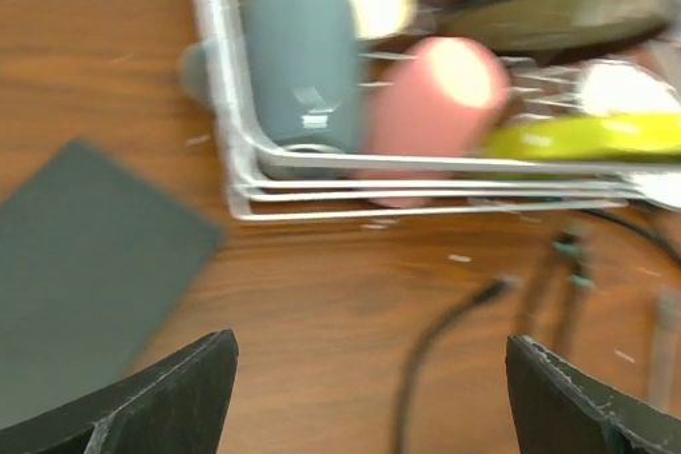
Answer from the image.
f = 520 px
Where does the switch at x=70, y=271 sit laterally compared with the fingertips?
The lateral shift required before the jaws line up with the switch at x=70, y=271 is 161 millimeters to the left.
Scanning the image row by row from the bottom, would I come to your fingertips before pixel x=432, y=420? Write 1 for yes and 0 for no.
0.
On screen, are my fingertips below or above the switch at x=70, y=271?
The fingertips appear below the switch at x=70, y=271 in the picture.
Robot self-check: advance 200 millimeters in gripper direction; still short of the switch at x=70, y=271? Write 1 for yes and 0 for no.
0
